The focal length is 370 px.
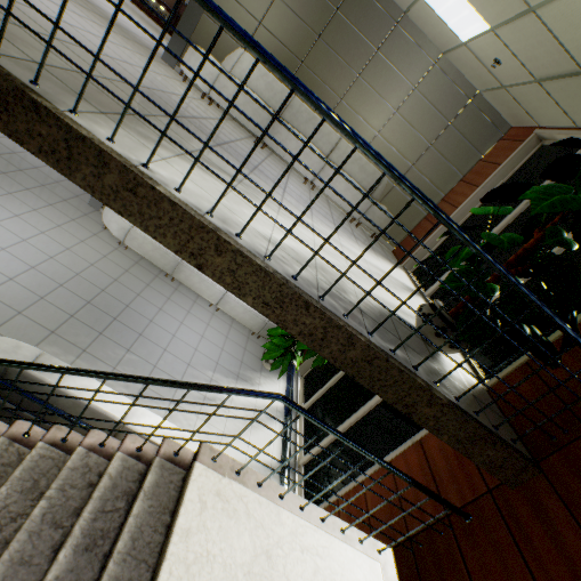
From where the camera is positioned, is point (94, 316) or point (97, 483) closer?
point (97, 483)

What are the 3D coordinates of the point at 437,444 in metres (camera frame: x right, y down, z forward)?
(1.70, 1.79, 4.19)

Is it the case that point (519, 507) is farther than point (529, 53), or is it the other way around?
point (529, 53)

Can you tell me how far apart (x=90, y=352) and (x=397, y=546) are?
480cm

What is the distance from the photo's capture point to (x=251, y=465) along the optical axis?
575 centimetres

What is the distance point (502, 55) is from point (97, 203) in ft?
26.9

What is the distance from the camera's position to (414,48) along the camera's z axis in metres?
7.14

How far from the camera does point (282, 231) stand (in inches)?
138

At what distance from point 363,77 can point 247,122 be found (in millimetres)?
2467

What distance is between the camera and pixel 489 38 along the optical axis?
555 centimetres

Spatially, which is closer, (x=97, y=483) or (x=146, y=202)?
(x=146, y=202)

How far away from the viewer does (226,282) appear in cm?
251

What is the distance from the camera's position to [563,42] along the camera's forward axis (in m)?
4.49

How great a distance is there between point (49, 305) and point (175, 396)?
2.39 m

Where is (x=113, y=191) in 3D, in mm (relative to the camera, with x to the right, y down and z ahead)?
(-1108, -615, 2287)

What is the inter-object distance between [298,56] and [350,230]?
3.50 meters

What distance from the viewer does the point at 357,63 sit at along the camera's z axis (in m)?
7.25

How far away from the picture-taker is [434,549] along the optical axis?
3437 millimetres

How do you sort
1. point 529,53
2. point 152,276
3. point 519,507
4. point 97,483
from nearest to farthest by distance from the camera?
point 97,483 < point 519,507 < point 529,53 < point 152,276

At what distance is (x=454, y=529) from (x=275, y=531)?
1745mm

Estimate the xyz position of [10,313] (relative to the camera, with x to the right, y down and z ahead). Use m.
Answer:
(-3.92, 0.33, 4.99)

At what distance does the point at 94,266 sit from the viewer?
6920 mm

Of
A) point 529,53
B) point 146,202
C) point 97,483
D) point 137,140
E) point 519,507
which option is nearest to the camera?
point 146,202
